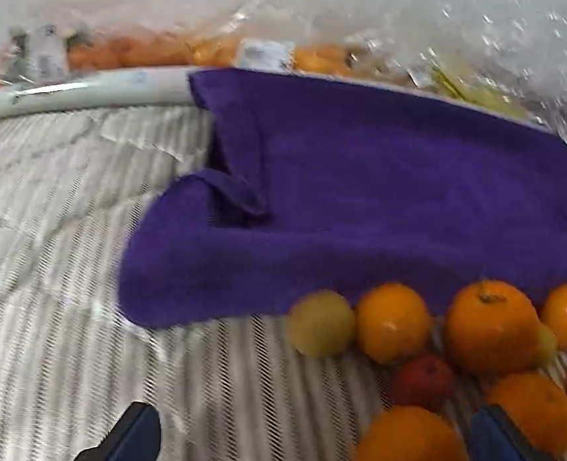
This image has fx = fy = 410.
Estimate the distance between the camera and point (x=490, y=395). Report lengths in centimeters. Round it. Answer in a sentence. That's 14 cm.
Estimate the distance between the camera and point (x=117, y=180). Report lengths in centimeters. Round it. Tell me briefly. Estimated at 25 cm.
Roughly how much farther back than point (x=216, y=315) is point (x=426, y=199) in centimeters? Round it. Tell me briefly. Roughly 9 cm.
